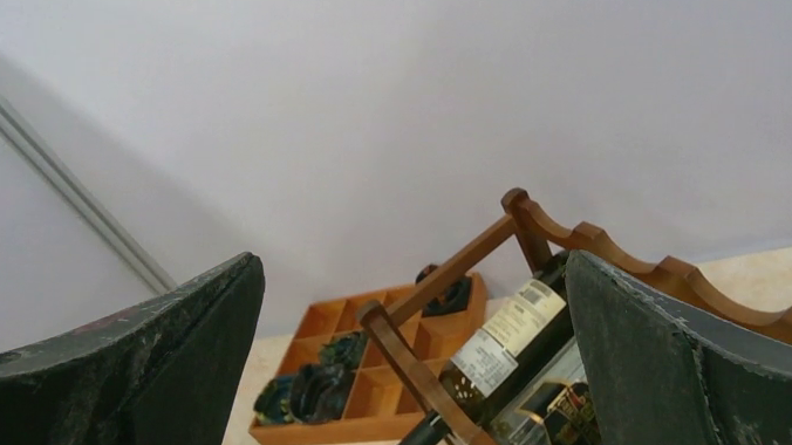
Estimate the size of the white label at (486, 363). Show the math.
Actual size: about 5.2 cm
Edge pixels: (466, 343), (503, 380)
Size in the image = sqrt((503 - 466)^2 + (380 - 343)^2) = 52 px
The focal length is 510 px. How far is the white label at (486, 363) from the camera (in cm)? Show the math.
Distance from the camera = focal length * actual size / size in the image = 510 * 5.2 / 52 = 51.0 cm
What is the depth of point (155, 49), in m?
0.72
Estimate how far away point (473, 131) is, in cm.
70.3
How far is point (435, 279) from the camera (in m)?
0.55
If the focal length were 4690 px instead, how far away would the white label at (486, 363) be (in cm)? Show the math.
Distance from the camera = focal length * actual size / size in the image = 4690 * 5.2 / 52 = 469.0 cm
